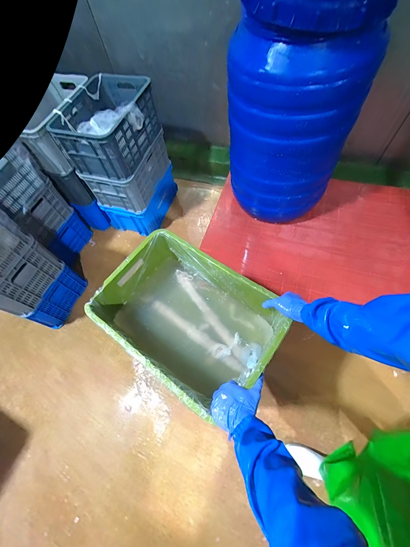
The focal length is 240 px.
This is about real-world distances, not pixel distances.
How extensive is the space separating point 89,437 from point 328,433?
1151 mm

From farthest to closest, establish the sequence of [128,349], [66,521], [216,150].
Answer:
1. [216,150]
2. [66,521]
3. [128,349]

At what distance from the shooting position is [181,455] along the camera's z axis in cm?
112.7

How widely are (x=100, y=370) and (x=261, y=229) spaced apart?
1.29 m

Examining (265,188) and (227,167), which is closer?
(265,188)

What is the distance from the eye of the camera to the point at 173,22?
129.5 cm

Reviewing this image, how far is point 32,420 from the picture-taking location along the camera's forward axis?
125.6 cm

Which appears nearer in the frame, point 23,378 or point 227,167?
point 23,378

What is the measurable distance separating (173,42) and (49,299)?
5.438 ft

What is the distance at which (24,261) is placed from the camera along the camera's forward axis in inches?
44.59

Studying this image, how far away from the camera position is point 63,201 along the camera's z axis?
1.49 metres

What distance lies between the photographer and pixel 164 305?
90.4 centimetres

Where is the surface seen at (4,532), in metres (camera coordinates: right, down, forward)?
(-0.892, 1.149, 1.057)

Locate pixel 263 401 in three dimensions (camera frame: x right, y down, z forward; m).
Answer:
(0.290, 0.638, 1.189)

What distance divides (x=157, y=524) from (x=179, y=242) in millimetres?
1215

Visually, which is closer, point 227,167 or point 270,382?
point 270,382

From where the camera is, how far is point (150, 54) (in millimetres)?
1514

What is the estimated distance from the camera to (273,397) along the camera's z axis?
119.1 centimetres

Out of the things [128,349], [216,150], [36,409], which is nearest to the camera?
[128,349]

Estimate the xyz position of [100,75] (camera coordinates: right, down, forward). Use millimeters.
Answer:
(-604, -1146, 1380)

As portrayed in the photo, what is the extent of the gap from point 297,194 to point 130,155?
0.92 metres

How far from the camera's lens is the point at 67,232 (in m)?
1.61

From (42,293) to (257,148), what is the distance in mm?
1325
